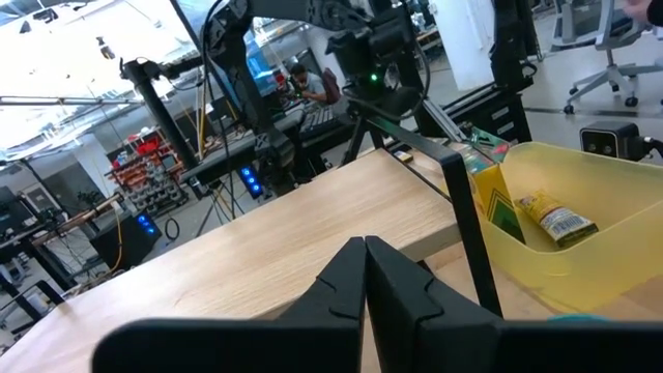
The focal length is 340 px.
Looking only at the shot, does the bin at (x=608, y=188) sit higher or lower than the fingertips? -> higher
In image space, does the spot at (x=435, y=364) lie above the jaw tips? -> no
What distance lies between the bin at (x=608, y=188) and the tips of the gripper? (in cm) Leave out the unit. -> 29.3
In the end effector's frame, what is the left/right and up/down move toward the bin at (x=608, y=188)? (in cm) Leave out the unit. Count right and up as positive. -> (22.9, -4.2)
